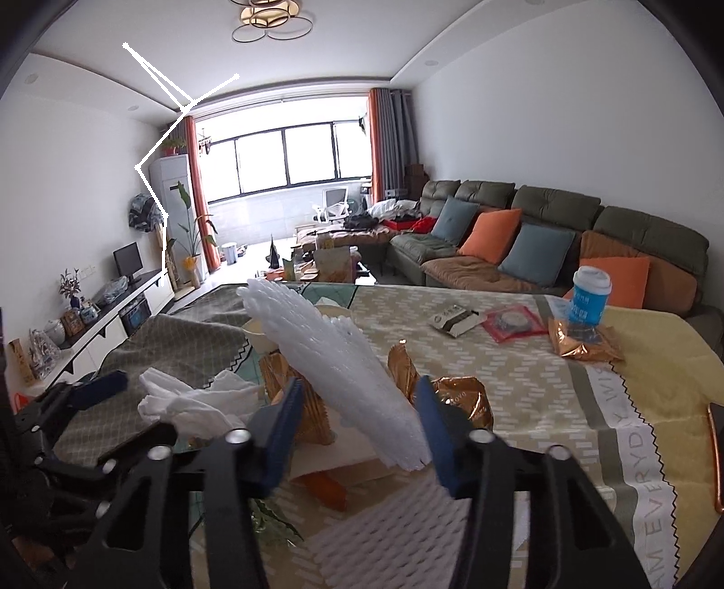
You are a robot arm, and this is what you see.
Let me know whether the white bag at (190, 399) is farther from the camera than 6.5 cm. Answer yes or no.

Yes.

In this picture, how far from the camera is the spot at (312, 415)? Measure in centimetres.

14.3

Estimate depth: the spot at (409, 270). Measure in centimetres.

202.1

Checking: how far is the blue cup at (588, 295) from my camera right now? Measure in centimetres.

26.0

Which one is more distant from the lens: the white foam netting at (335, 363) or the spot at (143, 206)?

spot at (143, 206)

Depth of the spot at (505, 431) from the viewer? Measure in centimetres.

17.9

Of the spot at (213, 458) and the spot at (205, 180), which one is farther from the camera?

spot at (205, 180)

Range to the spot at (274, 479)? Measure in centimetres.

6.7

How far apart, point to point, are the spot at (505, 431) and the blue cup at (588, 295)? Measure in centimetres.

22.6

